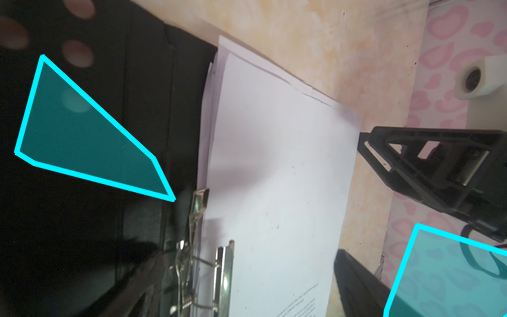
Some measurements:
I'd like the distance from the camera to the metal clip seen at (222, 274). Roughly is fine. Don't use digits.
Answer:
twelve centimetres
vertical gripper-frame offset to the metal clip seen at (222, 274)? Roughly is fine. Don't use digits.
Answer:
down: three centimetres
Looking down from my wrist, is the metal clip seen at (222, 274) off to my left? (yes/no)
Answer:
yes
